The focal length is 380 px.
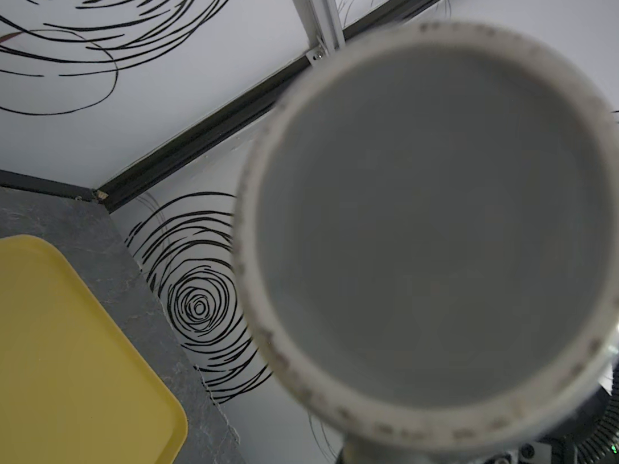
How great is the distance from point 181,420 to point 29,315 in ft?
0.63

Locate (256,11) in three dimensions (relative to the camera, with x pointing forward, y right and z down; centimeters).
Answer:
(50.7, -5.8, -25.6)

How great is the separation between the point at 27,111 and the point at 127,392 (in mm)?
304

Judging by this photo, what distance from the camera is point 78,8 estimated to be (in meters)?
0.41

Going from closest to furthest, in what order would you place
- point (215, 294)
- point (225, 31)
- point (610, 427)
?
1. point (610, 427)
2. point (225, 31)
3. point (215, 294)

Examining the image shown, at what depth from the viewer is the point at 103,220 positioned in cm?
62.0

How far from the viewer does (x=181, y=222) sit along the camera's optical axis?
27.11 inches

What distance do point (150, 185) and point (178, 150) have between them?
76mm

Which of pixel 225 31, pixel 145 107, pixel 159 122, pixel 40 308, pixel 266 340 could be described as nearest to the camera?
pixel 266 340

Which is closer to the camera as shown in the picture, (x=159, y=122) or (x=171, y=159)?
(x=159, y=122)

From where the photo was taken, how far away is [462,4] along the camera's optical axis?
0.60m

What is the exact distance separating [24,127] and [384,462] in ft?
1.85

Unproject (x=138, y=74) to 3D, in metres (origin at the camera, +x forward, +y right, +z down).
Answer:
(0.514, -0.194, -0.174)

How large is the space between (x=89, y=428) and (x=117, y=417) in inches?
1.32

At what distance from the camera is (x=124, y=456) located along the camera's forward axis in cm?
42.0

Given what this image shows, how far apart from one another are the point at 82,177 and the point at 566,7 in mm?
789

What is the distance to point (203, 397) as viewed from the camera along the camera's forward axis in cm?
58.1

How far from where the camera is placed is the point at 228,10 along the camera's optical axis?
19.24 inches

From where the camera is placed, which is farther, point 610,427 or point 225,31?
point 225,31

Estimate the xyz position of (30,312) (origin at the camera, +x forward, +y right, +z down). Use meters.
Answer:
(0.430, -0.257, 0.073)

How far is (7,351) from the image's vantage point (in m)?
0.39

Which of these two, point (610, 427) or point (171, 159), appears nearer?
point (610, 427)

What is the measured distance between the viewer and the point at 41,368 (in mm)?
406
